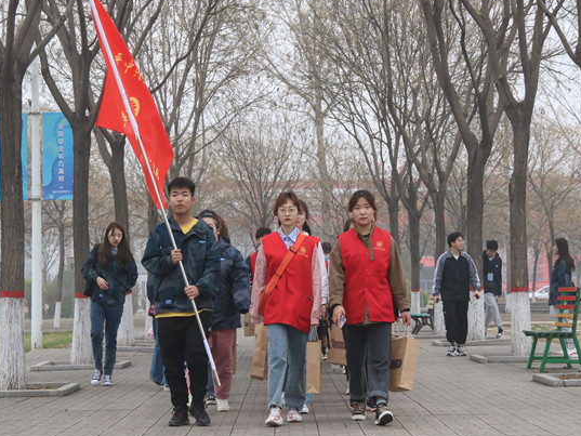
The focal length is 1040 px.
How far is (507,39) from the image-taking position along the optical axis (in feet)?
58.2

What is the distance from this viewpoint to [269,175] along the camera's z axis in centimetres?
3826

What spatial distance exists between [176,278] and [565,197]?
144ft

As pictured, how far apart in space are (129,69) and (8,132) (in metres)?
2.23

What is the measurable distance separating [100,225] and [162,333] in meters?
41.0

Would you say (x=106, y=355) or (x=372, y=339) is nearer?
(x=372, y=339)

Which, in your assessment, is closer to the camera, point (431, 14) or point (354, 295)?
point (354, 295)

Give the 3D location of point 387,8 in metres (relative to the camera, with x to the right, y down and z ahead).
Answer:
(2.26, -4.87, 24.00)

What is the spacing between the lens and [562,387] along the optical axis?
39.4ft

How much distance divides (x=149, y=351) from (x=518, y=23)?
9001 millimetres

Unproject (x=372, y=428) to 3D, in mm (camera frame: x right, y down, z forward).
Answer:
(688, 1766, 8693)

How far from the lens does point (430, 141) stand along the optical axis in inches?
1035

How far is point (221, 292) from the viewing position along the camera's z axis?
10512 mm

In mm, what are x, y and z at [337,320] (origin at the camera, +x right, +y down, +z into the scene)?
(398, 880, 8884)

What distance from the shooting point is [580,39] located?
12.8m

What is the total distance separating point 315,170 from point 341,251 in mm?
33264

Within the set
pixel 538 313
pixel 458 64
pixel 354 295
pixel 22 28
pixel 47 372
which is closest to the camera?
pixel 354 295

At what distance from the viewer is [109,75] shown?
10.6m

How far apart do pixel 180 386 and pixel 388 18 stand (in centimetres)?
1666

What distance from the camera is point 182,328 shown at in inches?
346

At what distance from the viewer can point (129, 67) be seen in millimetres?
10663

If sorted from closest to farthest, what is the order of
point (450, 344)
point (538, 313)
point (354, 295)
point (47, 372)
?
1. point (354, 295)
2. point (47, 372)
3. point (450, 344)
4. point (538, 313)
